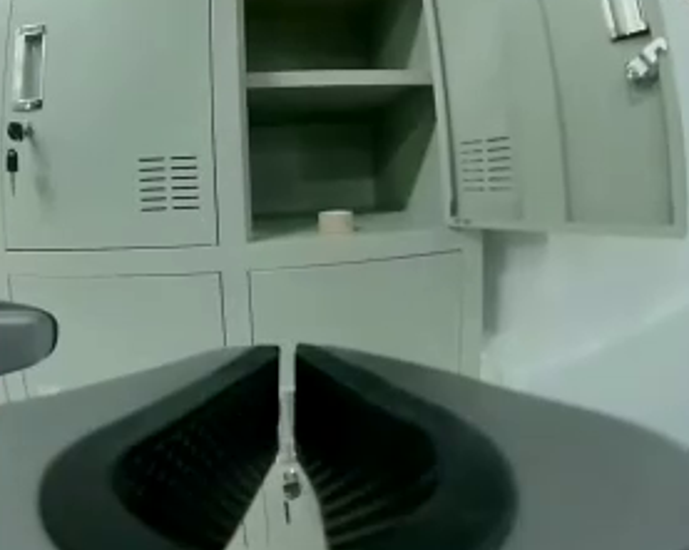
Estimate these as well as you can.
What's the depth of the point at (538, 135) in this frame? [cm] A rough figure will do.

roughly 35 centimetres

Let me check the distance from the point at (150, 21) to the point at (573, 83). [cm] A rough figure will do.

roughly 46 centimetres

Please estimate how far the point at (232, 344) lies from the point at (346, 255). [cm] A rough figure will do.

roughly 17 centimetres

Measure the point at (538, 135) to the point at (103, 135), straight line. [cm] A rough figure will do.

roughly 47 centimetres

So how far away from us is the point at (232, 344) in this picture? [cm] A rough figure will do.

roughly 43 centimetres

